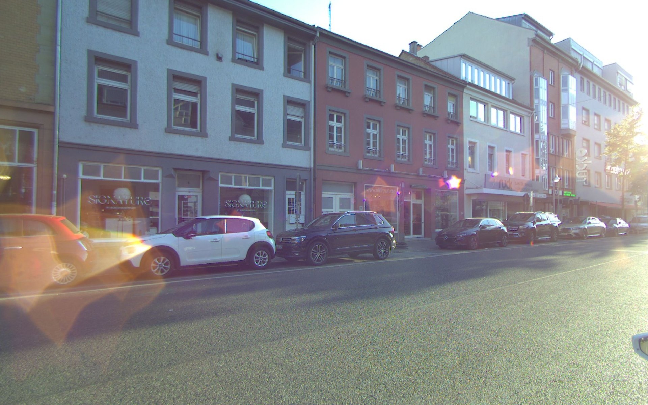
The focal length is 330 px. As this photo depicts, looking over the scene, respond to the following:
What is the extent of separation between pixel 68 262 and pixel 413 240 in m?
15.4

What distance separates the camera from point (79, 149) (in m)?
10.5

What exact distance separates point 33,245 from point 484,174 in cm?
2217

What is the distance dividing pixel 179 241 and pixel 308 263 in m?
3.69

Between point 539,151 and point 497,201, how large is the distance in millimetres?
7018

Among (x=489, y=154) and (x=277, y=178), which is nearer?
(x=277, y=178)

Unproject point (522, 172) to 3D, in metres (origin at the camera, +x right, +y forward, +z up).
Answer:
(16.29, 27.65, 2.56)

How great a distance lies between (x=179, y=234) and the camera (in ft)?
26.8

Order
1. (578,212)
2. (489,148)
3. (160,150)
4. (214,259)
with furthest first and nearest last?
1. (578,212)
2. (489,148)
3. (160,150)
4. (214,259)

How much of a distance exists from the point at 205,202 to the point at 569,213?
34.7 metres

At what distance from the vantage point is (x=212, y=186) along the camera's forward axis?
12.9m

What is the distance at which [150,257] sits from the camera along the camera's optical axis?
772cm

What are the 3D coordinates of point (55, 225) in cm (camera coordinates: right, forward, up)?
(-571, 701, -42)

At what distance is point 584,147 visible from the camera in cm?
3542

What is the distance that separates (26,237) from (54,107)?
5361mm

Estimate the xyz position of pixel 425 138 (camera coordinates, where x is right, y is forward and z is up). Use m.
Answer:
(6.11, 20.50, 3.96)

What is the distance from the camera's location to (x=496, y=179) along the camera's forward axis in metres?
22.5

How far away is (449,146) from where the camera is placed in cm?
2204

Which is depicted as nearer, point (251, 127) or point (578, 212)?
point (251, 127)

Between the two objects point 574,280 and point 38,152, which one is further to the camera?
point 38,152

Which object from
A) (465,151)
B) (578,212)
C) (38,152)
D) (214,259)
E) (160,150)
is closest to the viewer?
(214,259)

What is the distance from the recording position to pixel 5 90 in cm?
951

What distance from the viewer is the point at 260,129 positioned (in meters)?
14.0
